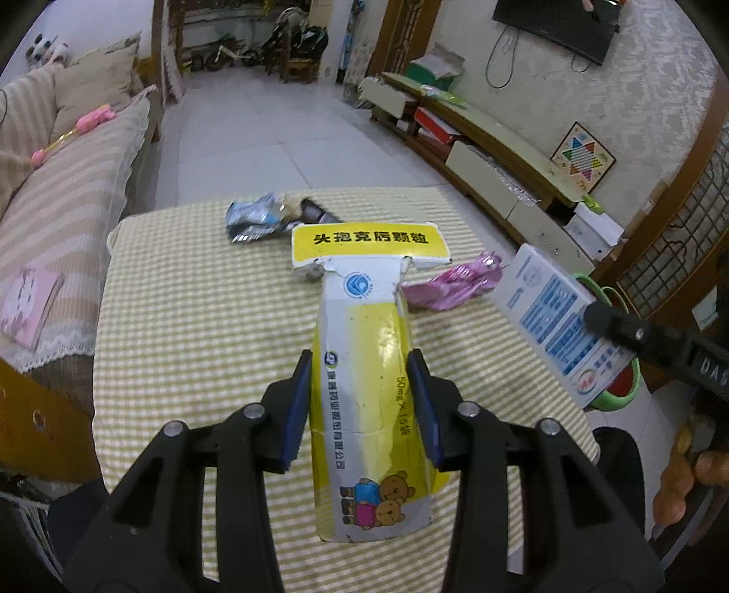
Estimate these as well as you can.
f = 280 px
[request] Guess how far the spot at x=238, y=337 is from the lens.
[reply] 0.244 m.
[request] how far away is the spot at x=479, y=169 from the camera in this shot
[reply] 1.231 m.
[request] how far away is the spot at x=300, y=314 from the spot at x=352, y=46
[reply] 3.201 m.
